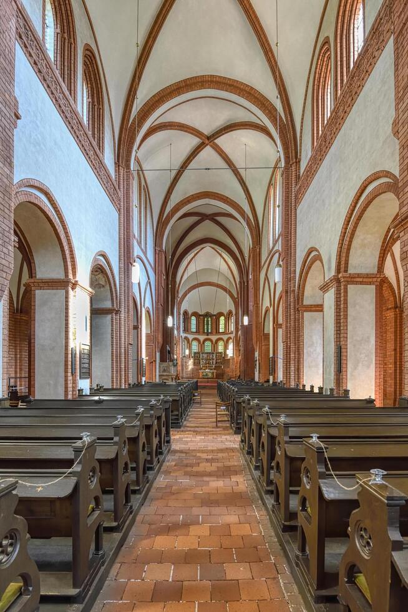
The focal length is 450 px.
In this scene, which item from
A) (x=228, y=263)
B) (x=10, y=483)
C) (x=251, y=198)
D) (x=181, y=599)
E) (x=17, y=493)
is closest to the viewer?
(x=10, y=483)

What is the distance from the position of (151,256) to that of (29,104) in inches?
608

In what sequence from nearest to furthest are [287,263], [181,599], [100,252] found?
[181,599], [100,252], [287,263]

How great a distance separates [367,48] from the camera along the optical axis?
26.1 ft

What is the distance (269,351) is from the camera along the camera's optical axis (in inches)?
895

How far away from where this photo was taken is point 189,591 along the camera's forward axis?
3168 millimetres

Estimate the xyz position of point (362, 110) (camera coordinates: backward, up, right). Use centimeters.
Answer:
(-830, 363, 294)

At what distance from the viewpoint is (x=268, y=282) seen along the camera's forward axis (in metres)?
21.0

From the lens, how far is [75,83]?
400 inches

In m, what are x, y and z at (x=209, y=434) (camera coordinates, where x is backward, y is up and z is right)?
(-10.08, -2.89, 0.12)

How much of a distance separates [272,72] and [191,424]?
34.8 feet

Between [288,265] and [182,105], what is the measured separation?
24.6 feet

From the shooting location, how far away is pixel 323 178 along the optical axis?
11203mm

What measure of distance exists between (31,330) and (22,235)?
2.05 meters

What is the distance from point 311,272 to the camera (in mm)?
13352

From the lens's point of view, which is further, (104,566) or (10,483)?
(104,566)

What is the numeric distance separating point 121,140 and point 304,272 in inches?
291

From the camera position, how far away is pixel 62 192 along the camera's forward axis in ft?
30.6

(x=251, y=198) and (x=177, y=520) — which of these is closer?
(x=177, y=520)

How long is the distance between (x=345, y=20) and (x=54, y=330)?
362 inches

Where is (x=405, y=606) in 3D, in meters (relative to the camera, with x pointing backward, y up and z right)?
(-1.81, -1.22, 0.82)

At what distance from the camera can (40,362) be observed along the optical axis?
9477mm
